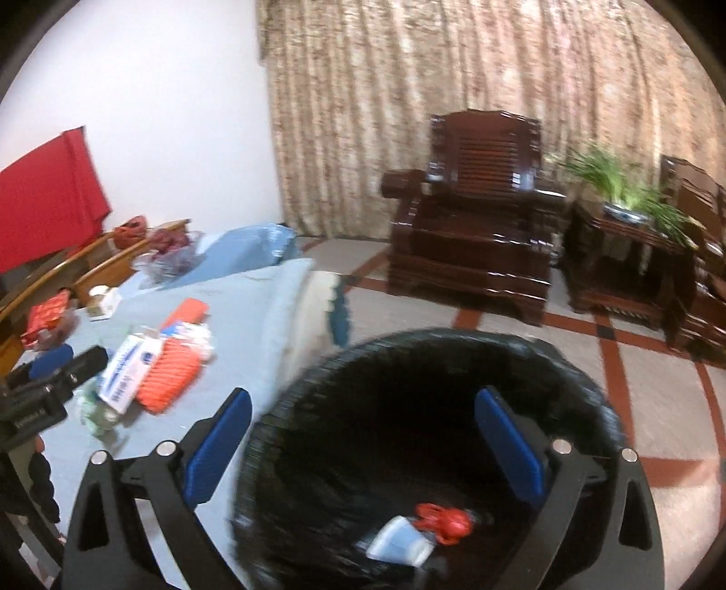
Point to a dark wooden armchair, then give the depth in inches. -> (472, 218), 54.0 in
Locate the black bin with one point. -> (409, 390)
